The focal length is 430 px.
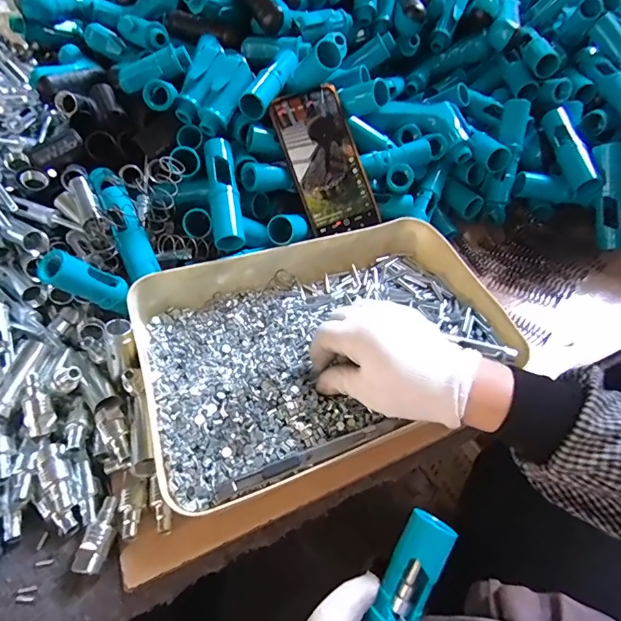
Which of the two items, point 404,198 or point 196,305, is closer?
point 196,305

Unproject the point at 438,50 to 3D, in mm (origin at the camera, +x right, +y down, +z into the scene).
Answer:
(187, -379, 625)

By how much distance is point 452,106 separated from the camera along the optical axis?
53.8 cm

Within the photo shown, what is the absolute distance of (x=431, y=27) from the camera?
610 millimetres

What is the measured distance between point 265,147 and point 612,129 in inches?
17.20

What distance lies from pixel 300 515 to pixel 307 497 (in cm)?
1.7

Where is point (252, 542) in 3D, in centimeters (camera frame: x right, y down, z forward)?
(-4.6, 18.3, 33.8)

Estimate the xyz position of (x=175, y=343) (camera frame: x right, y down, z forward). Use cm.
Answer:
(-12.8, 3.1, 40.3)

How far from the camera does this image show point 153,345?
1.309 feet

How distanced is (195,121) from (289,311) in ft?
0.76

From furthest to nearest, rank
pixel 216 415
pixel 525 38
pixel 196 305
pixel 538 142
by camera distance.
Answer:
pixel 525 38 → pixel 538 142 → pixel 196 305 → pixel 216 415

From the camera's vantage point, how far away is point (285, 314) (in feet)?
1.43

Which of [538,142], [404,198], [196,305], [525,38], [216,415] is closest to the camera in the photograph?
[216,415]

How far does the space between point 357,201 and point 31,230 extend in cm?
34.2

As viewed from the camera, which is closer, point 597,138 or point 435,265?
point 435,265

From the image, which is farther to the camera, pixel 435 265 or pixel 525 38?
pixel 525 38

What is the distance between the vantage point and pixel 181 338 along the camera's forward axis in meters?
0.41

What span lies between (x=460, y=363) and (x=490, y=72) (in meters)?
0.52

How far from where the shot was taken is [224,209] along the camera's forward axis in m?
0.42

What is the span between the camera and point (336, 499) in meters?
0.36

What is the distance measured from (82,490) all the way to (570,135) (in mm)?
634

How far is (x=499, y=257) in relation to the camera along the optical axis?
1.700ft

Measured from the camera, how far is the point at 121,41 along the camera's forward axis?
56.5 centimetres
